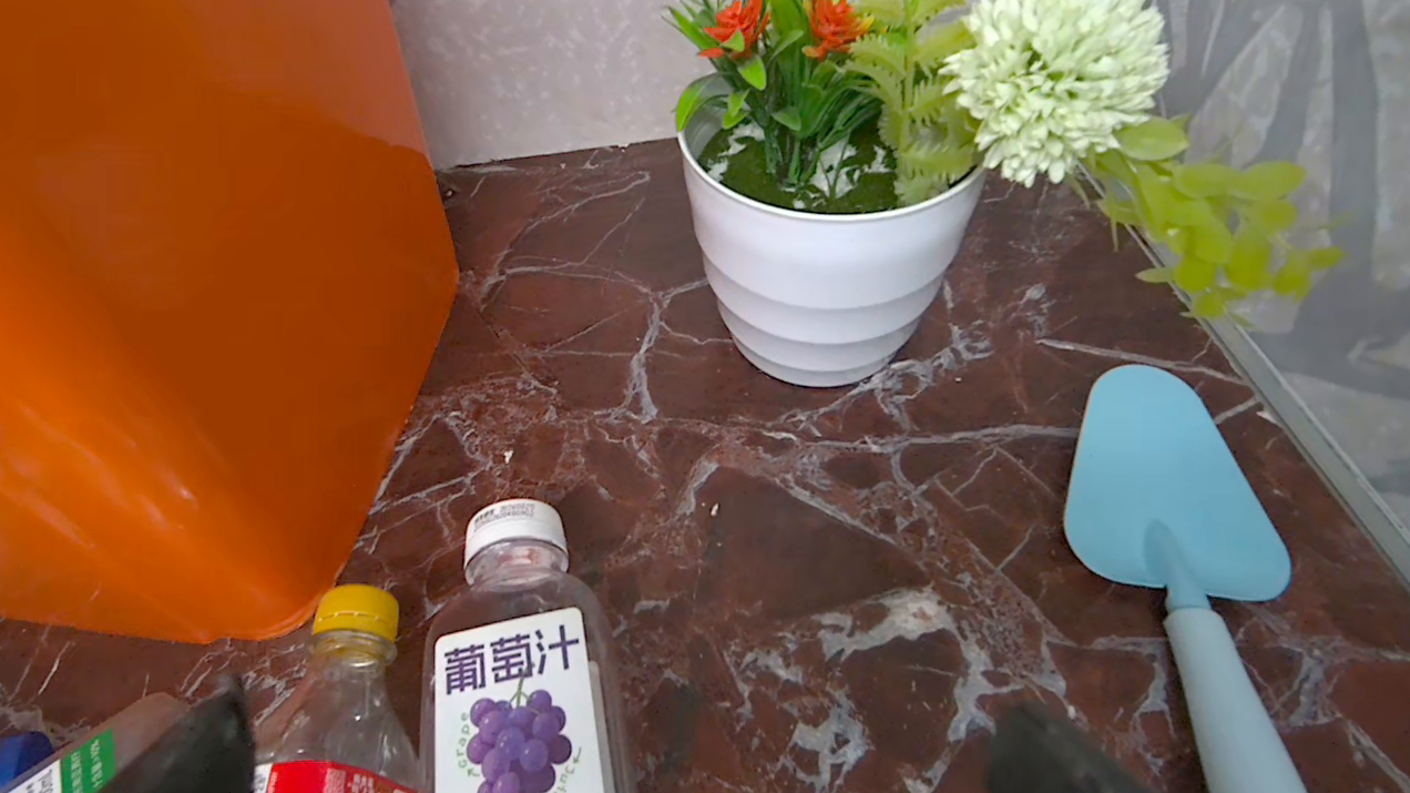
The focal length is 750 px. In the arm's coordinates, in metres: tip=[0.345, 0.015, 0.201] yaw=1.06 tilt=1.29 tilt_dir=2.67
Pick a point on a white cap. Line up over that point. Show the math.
White cap: pixel (516, 519)
Spot straight below the gripper: below the picture
Error right in the picture ≈ -0.055 m
Error up in the picture ≈ 0.126 m
Picture right, in the arm's axes = (cos(yaw), sin(yaw)) = (cos(1.06), sin(1.06)) = (0.489, 0.872)
Picture up, in the arm's axes = (-sin(yaw), cos(yaw)) = (-0.872, 0.489)
Move = error right × picture right + error up × picture up = -0.055 × (0.489, 0.872) + 0.126 × (-0.872, 0.489) = (-0.137, 0.014) m
New position = tip + move = (0.345, 0.015) + (-0.137, 0.014) = (0.208, 0.029) m
Distance to move = √((-0.137)² + 0.014²) = 0.138 m
Lined up before moving (within 0.02 m)? 0.138 ≥ 0.02, so no
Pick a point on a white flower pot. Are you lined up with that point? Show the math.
White flower pot: pixel (826, 284)
Spot straight below the gripper: below the picture
Error right in the picture ≈ 0.076 m
Error up in the picture ≈ 0.188 m
Picture right, in the arm's axes = (cos(yaw), sin(yaw)) = (cos(1.06), sin(1.06)) = (0.489, 0.872)
Picture up, in the arm's axes = (-sin(yaw), cos(yaw)) = (-0.872, 0.489)
Move = error right × picture right + error up × picture up = 0.076 × (0.489, 0.872) + 0.188 × (-0.872, 0.489) = (-0.127, 0.158) m
New position = tip + move = (0.345, 0.015) + (-0.127, 0.158) = (0.218, 0.173) m
Distance to move = √((-0.127)² + 0.158²) = 0.203 m
Lined up (within 0.02 m)? 0.203 ≥ 0.02, so no
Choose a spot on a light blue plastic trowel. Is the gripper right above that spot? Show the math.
Light blue plastic trowel: pixel (1165, 515)
Spot straight below the gripper: below the picture
Error right in the picture ≈ 0.199 m
Error up in the picture ≈ 0.128 m
Picture right, in the arm's axes = (cos(yaw), sin(yaw)) = (cos(1.06), sin(1.06)) = (0.489, 0.872)
Picture up, in the arm's axes = (-sin(yaw), cos(yaw)) = (-0.872, 0.489)
Move = error right × picture right + error up × picture up = 0.199 × (0.489, 0.872) + 0.128 × (-0.872, 0.489) = (-0.014, 0.236) m
New position = tip + move = (0.345, 0.015) + (-0.014, 0.236) = (0.331, 0.251) m
Distance to move = √((-0.014)² + 0.236²) = 0.236 m
Lined up (within 0.02 m)? 0.236 ≥ 0.02, so no
